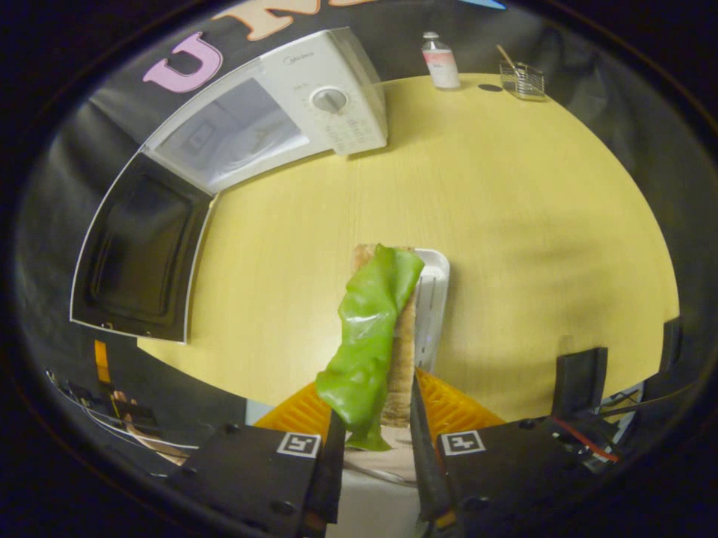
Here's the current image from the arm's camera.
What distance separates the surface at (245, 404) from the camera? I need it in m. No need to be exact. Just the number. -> 1.10
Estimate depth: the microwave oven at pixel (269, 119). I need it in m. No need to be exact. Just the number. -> 0.41
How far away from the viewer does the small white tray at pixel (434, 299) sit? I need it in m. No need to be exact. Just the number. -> 0.22
